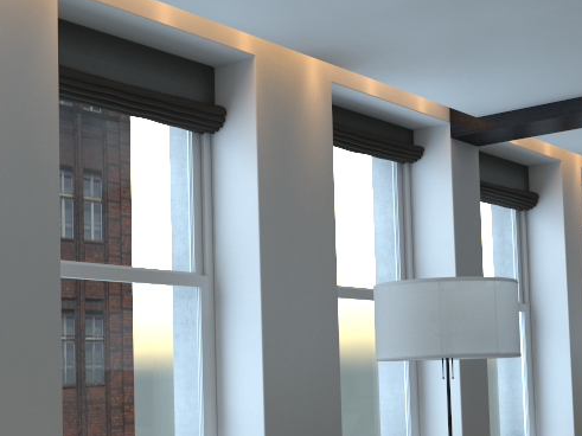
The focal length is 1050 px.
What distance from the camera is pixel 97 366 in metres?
4.96

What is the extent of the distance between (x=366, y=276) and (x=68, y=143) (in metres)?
2.59

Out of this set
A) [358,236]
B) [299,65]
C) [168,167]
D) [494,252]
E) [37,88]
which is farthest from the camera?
[494,252]

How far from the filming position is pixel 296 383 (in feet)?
18.5

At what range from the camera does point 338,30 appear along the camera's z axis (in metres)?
5.32

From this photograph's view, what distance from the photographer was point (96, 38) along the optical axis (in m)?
5.16

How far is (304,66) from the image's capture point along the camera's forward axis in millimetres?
6018

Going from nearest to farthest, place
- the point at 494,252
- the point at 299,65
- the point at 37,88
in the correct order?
the point at 37,88, the point at 299,65, the point at 494,252

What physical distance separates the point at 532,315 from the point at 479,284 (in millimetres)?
4068

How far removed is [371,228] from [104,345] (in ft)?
8.44

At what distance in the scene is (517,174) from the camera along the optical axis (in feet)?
28.7

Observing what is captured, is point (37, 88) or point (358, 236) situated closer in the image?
point (37, 88)

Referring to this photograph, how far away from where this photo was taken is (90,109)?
5185 mm

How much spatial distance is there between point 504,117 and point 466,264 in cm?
102

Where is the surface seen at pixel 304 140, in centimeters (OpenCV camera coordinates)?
(7, -43, 594)

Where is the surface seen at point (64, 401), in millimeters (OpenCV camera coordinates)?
(-1047, 845, 4771)

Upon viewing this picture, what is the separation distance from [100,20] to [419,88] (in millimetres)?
2175

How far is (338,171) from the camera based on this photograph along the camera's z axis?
22.4 ft

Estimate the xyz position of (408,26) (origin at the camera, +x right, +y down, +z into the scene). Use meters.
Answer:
(0.57, -0.94, 5.31)

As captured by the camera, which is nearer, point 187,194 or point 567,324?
point 187,194

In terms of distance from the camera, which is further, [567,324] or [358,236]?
[567,324]

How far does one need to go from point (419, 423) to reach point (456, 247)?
1.24m

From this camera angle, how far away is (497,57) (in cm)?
587
